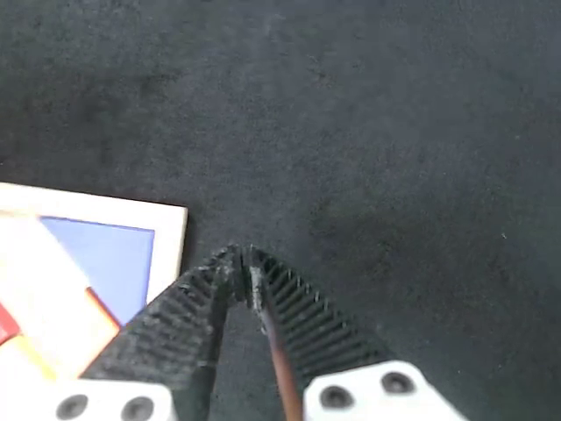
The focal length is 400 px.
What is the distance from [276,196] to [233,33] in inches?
2.91

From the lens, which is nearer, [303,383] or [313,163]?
[303,383]

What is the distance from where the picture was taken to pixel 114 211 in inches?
6.50

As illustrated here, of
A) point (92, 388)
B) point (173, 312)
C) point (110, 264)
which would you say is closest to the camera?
point (92, 388)

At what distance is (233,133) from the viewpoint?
0.177 m

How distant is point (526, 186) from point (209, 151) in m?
0.149

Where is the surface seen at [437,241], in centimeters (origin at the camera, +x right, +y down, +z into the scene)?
(7.5, 1.7, 18.5)

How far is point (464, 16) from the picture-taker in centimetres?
18.4

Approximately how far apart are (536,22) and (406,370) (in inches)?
7.35

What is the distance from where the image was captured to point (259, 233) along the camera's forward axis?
17.8cm

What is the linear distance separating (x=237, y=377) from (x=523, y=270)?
0.463 ft

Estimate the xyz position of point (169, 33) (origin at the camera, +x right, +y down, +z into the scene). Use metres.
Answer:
(-0.046, -0.074, 0.173)

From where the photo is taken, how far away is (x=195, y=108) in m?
0.175

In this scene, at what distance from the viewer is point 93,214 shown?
165 millimetres

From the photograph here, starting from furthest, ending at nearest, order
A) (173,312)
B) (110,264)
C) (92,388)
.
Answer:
(110,264) > (173,312) > (92,388)

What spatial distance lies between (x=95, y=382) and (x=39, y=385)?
0.116 metres

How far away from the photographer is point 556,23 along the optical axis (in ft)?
0.615

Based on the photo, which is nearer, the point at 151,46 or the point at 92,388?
the point at 92,388

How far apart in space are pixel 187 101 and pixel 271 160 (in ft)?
0.146

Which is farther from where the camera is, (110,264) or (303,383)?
(110,264)

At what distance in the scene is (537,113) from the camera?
188 millimetres

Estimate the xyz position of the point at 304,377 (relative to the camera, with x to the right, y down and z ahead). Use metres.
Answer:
(0.006, 0.036, 0.082)

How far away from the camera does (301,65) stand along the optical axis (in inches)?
7.07
